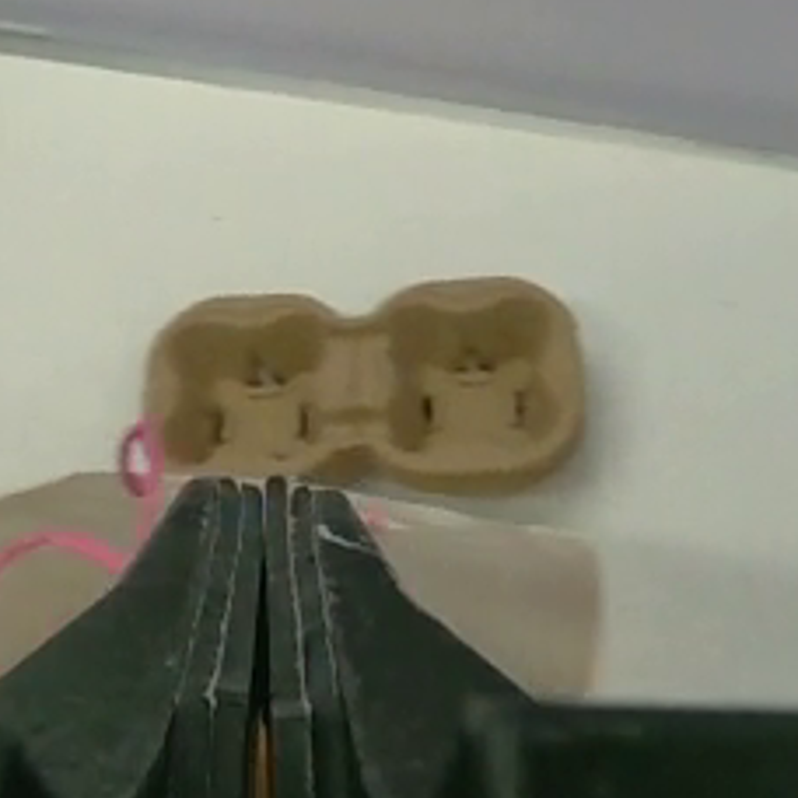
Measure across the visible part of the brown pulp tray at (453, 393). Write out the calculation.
Real size ≈ 21.3 cm
Edges: (148, 385), (582, 385)
Size in pixels = 582 - 148 = 434 px
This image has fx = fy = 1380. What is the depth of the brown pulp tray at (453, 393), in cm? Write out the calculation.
Depth = focal length * real size / size in pixels = 1380 * 21.3 / 434 = 67.7 cm
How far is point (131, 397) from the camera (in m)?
0.756
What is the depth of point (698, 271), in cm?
72.6
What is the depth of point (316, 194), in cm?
80.8
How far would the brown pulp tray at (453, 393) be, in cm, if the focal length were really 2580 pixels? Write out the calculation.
Depth = focal length * real size / size in pixels = 2580 * 21.3 / 434 = 126.6 cm
